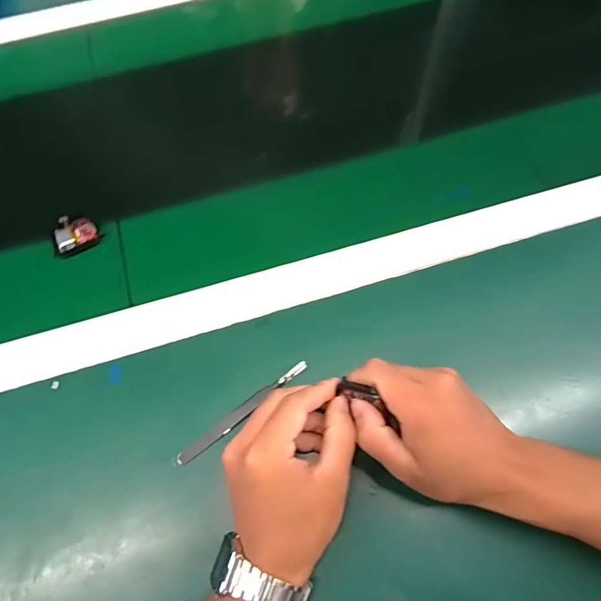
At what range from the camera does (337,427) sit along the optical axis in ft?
0.936

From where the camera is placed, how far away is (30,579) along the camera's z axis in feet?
1.009

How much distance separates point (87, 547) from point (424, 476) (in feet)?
0.790

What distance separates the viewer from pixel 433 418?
10.78 inches

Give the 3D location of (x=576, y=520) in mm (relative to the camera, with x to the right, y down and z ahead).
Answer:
(167, 133, 270)

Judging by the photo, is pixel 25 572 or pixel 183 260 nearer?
pixel 25 572

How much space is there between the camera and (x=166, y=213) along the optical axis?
83.7 centimetres

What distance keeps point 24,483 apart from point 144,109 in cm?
103.4

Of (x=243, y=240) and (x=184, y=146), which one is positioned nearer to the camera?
(x=243, y=240)

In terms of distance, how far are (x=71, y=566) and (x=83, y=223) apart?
284mm

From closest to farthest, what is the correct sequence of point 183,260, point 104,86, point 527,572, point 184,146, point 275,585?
point 275,585, point 527,572, point 183,260, point 104,86, point 184,146

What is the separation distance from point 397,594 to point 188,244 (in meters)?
0.691

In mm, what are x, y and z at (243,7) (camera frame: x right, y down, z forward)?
(-112, -572, 869)

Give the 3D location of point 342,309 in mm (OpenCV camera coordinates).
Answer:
(59, 12, 627)

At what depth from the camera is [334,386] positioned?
304 millimetres

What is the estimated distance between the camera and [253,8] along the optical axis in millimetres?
879

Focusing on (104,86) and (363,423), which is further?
(104,86)

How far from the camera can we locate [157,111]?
1.146m

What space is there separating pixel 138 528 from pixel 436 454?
0.717 ft

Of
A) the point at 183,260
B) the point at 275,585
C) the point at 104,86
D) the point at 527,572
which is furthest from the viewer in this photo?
the point at 104,86

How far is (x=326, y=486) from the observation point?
0.878ft

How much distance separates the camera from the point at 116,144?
1.173 m

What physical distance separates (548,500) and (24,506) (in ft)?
1.167
